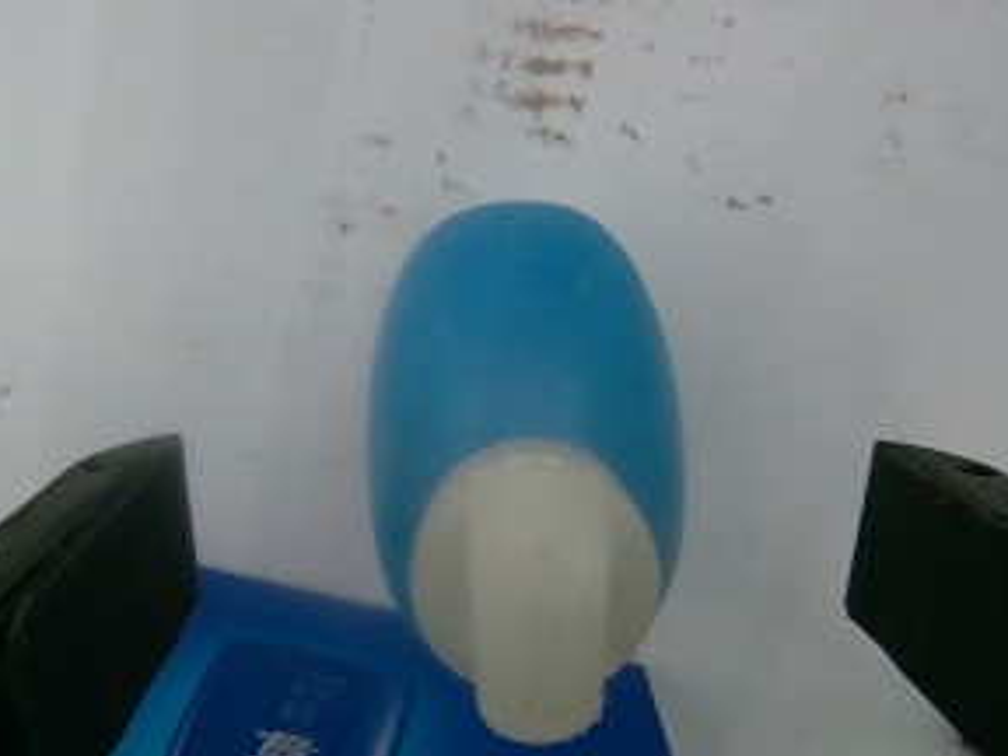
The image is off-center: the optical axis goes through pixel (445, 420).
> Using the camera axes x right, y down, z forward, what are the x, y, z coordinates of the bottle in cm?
(1.1, 0.0, 10.7)
